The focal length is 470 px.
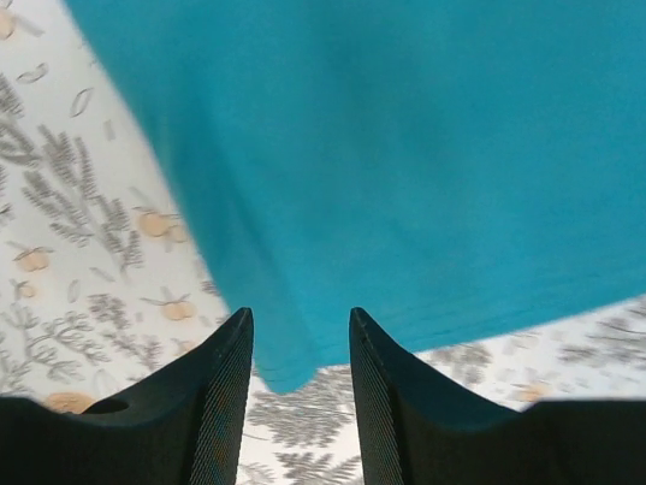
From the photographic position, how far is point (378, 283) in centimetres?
22.0

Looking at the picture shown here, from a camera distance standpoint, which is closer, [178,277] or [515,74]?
[515,74]

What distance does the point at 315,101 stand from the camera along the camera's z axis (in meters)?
0.18

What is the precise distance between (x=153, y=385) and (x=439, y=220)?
150 millimetres

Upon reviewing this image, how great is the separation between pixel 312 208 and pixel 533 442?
0.553ft

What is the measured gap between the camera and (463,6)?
0.527 ft

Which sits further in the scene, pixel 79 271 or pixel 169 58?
pixel 79 271

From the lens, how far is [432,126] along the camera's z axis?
0.18 metres

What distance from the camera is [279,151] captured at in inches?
7.34

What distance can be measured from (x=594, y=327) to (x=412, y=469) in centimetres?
21.8

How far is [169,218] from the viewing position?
0.20 metres

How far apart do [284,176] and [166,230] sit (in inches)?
2.27

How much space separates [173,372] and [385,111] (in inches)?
5.03

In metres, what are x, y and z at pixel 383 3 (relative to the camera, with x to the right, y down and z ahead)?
(0.020, -0.080, 0.159)

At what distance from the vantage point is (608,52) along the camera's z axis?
170 mm

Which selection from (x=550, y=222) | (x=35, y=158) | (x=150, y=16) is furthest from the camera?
(x=550, y=222)

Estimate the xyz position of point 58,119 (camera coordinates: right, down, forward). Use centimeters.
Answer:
(-10.2, -4.7, 17.7)

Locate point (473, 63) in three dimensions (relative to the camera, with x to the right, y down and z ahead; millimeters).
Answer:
(53, -63, 170)

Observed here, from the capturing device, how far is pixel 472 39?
0.545 ft

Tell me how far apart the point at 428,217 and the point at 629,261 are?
0.10m

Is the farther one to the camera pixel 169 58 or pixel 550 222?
pixel 550 222

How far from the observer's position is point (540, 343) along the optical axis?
0.24 m

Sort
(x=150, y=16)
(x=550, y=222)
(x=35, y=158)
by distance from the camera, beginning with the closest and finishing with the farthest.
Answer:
(x=150, y=16) < (x=35, y=158) < (x=550, y=222)
